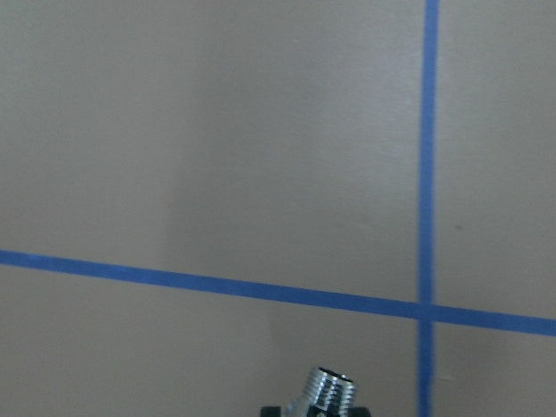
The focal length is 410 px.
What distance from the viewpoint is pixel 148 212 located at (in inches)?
11.67

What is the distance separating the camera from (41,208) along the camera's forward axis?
0.990 ft

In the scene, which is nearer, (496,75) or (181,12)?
(496,75)

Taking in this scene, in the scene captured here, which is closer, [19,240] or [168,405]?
[168,405]

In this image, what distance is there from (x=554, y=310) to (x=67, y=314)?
12.71 inches

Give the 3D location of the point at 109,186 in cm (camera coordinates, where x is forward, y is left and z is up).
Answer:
(30.3, 12.3, 1.6)

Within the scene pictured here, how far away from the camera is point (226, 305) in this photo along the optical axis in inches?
10.97

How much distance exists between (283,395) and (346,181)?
14.8 centimetres

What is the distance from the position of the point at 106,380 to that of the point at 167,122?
0.608ft

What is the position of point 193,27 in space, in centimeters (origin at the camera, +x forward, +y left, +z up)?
(32.7, 6.7, 14.4)

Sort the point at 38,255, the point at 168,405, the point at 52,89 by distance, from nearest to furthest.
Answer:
the point at 168,405
the point at 38,255
the point at 52,89

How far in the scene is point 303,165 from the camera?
297mm

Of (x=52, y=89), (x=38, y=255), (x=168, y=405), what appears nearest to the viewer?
(x=168, y=405)

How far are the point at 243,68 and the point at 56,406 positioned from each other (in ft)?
0.88

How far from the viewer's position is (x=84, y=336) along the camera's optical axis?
28.0 cm

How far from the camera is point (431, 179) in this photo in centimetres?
28.8

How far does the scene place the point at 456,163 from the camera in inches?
11.39

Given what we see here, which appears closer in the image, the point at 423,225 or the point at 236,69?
the point at 423,225

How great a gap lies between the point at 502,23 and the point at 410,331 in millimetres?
240

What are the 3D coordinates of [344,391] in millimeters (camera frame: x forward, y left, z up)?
(160, -26, -71)

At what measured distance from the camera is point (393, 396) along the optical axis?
259 millimetres

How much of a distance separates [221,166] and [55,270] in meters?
0.14

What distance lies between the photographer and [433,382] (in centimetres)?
25.9
